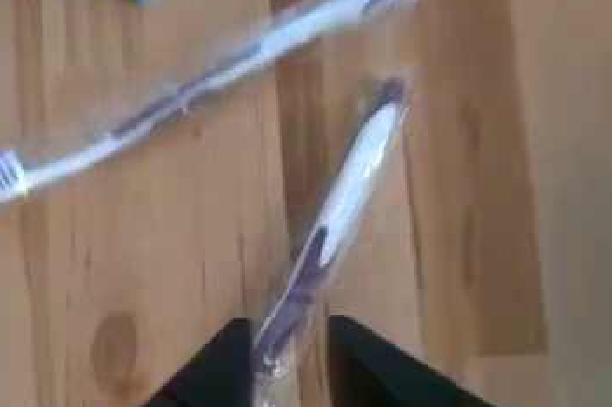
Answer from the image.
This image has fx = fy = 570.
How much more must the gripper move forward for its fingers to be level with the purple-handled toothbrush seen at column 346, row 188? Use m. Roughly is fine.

Around 0.10 m

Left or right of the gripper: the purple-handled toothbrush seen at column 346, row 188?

Right

